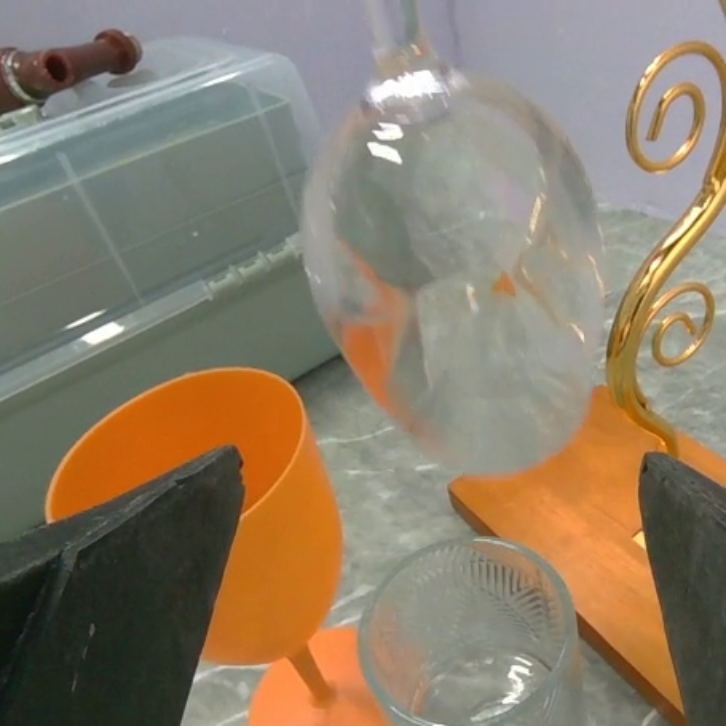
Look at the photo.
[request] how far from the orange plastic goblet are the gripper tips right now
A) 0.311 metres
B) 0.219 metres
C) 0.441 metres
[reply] B
